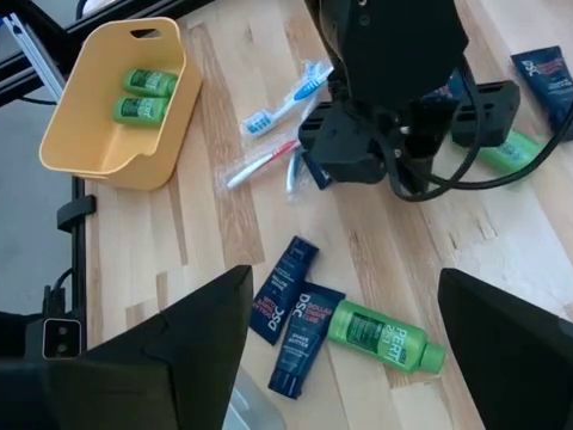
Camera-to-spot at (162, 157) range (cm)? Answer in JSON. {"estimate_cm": 45.8}
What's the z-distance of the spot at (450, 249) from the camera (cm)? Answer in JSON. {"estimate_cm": 34.4}
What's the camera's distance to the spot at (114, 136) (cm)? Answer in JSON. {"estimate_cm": 53.5}
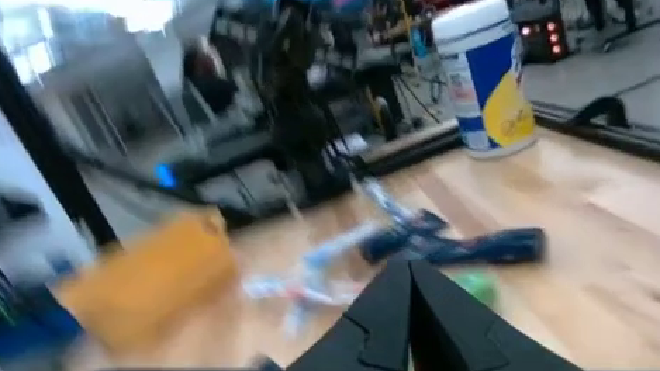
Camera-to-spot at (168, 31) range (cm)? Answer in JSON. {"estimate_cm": 425.4}
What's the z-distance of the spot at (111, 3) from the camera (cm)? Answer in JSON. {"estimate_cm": 393.2}
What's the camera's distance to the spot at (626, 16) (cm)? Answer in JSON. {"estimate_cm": 425.7}
